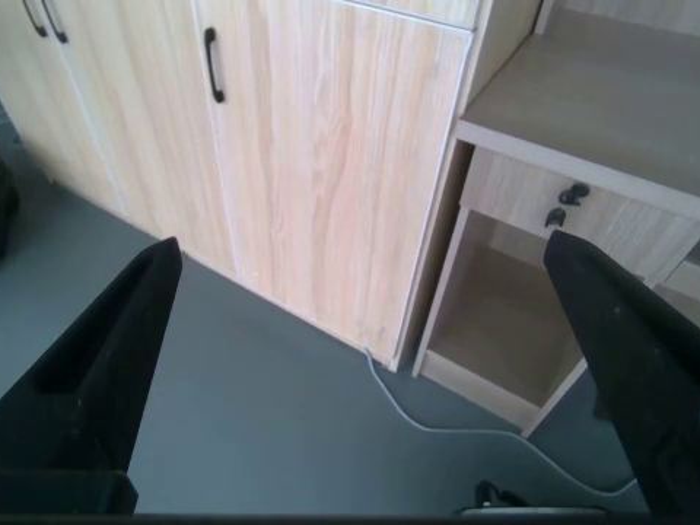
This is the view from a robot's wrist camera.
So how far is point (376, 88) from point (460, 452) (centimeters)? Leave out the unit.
76.7
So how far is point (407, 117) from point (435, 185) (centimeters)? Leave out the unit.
11.1
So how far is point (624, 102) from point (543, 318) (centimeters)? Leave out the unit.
55.4
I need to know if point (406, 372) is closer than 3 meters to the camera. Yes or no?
yes
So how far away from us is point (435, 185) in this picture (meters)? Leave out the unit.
0.723
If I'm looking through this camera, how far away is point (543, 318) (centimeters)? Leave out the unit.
111.9
